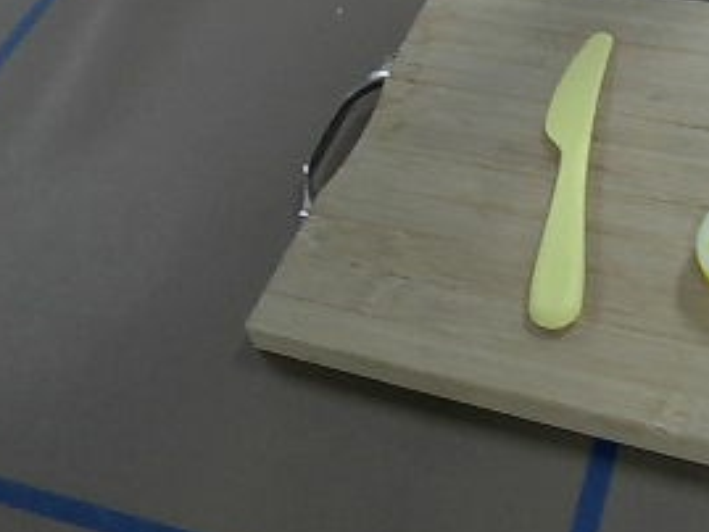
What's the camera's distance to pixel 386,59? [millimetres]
637 mm

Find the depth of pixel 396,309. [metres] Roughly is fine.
0.52 m

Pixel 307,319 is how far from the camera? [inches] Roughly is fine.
21 in

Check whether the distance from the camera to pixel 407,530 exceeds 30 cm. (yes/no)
yes

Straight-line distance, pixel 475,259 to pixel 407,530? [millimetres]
119 mm

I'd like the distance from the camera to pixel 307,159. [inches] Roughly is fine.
24 in

